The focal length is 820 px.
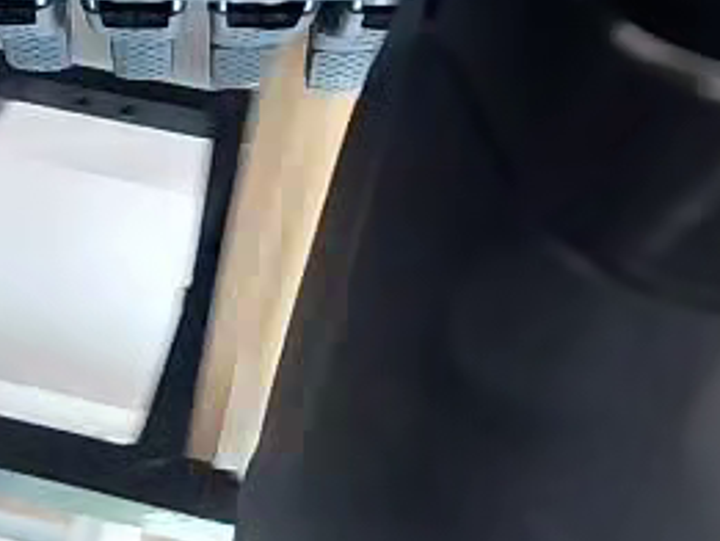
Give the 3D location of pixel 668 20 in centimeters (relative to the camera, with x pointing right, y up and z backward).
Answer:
(1.7, 1.4, -4.9)

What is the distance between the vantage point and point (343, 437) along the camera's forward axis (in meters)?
0.059

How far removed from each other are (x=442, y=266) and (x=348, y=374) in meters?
0.011

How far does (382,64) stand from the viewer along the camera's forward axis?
6.1 cm

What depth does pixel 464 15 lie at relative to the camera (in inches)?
2.09

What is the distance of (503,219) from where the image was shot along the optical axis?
51mm

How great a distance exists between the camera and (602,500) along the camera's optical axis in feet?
0.168

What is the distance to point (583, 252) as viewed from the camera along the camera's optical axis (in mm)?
49

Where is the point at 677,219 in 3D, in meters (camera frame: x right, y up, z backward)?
(0.016, 0.003, -0.047)

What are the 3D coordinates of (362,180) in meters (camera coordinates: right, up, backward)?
(0.000, 0.006, -0.060)

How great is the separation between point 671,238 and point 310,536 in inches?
1.27

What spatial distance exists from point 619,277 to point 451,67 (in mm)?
16

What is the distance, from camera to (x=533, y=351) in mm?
51

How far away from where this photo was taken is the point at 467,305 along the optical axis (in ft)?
0.172

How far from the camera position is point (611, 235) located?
48mm
